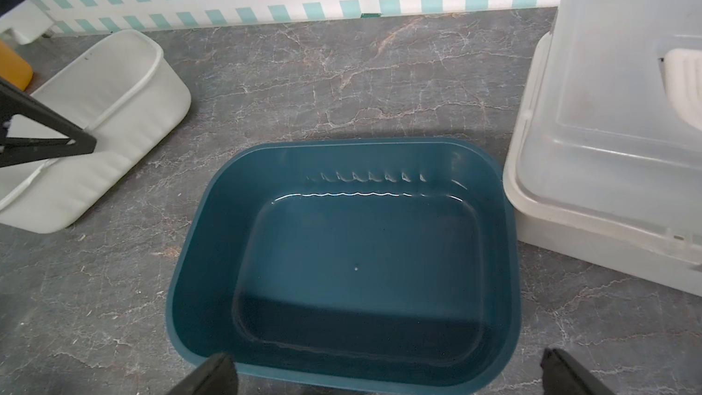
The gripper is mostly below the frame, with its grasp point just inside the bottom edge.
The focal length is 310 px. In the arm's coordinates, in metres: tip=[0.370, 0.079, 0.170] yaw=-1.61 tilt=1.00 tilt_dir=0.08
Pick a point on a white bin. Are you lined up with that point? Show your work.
White bin: at (687, 194)
Where the gripper would land if lowered straight down: (415, 386)
Gap right in the image: about 0.140 m
Gap up in the image: about 0.078 m
Image right, in the arm's axes = (cos(yaw), sin(yaw)) = (cos(-1.61), sin(-1.61)) = (-0.039, -0.999)
Image up, in the arm's axes = (-sin(yaw), cos(yaw)) = (0.999, -0.039)
Move = gap right * image right + gap up * image up = 0.140 * (-0.039, -0.999) + 0.078 * (0.999, -0.039) = (0.072, -0.143) m
Target = tip + move = (0.370, 0.079) + (0.072, -0.143) = (0.442, -0.064) m
Distance to move = sqrt(0.072^2 + (-0.143)^2) = 0.160 m
Lined up (within 0.02 m)? 0.160 >= 0.02, so no
